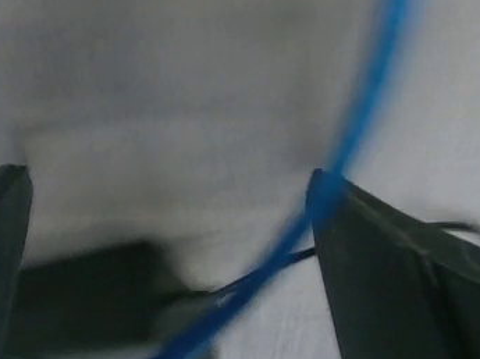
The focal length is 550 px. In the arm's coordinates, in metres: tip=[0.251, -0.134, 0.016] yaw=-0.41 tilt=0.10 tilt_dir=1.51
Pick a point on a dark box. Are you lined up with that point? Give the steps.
Dark box: pixel (91, 295)
Going straight down, the gripper lands at: (170, 157)
Offset right in the picture ≈ -0.025 m
Offset up in the picture ≈ -0.050 m
Picture right, in the arm's axes = (cos(yaw), sin(yaw)) = (cos(-0.41), sin(-0.41)) = (0.917, -0.399)
Picture up, in the arm's axes = (-sin(yaw), cos(yaw)) = (0.399, 0.917)
Move = offset right × picture right + offset up × picture up = -0.025 × (0.917, -0.399) + (-0.050) × (0.399, 0.917) = (-0.043, -0.036) m
Target = tip + move = (0.251, -0.134) + (-0.043, -0.036) = (0.208, -0.170) m
Length of the move = √((-0.043)² + (-0.036)²) = 0.056 m
Lined up (within 0.02 m)? 0.056 ≥ 0.02, so no
